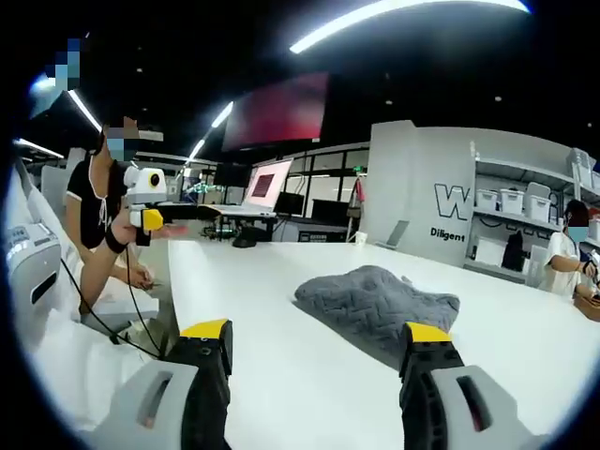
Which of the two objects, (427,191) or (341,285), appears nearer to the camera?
(341,285)

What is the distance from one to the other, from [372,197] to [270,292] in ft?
9.165

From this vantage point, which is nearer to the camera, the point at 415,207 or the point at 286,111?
the point at 286,111

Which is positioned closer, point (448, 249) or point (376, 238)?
point (448, 249)

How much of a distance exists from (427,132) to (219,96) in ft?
11.191

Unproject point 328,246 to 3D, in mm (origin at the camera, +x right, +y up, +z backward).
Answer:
(89, -60, -1005)

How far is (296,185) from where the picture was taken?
5190mm

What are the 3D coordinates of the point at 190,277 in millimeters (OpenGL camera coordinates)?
(-247, -90, -346)

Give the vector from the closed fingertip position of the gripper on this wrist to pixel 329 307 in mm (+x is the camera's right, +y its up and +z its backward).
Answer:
(17, -57, -163)

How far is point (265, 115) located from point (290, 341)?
885 millimetres

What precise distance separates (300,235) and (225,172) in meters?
1.482

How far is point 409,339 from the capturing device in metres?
0.085

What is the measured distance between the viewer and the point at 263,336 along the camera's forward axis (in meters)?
0.227

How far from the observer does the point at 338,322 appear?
269mm

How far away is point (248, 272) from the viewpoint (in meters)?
0.451

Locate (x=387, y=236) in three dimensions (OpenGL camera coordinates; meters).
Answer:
(1.100, -0.036, -2.713)

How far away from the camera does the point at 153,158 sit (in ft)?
15.169

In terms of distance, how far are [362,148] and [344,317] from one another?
4.125 m

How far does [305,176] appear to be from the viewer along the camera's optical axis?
16.335 ft

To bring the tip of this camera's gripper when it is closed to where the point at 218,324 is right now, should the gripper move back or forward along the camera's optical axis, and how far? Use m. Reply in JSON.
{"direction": "back", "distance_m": 0.031}

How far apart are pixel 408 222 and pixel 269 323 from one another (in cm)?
229.7

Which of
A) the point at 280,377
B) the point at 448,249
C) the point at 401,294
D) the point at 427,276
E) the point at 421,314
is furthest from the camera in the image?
the point at 448,249

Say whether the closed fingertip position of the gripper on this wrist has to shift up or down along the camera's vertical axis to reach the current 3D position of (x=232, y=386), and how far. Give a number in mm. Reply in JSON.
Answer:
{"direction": "down", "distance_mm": 85}

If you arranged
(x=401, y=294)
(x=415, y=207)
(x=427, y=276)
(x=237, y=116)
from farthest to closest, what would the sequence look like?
(x=415, y=207), (x=237, y=116), (x=427, y=276), (x=401, y=294)

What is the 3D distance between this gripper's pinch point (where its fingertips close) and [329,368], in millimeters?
108

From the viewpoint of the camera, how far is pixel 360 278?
1.184ft

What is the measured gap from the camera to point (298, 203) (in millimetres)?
3439
